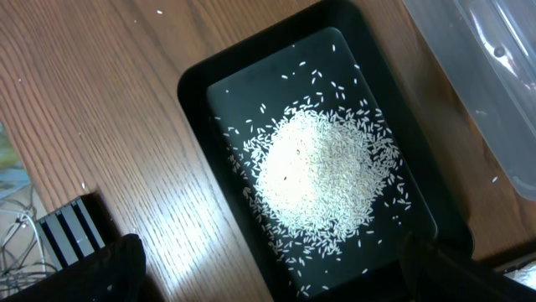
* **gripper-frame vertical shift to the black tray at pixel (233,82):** up by 1.1 centimeters
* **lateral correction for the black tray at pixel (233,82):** left
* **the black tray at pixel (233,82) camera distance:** 28.7 centimeters
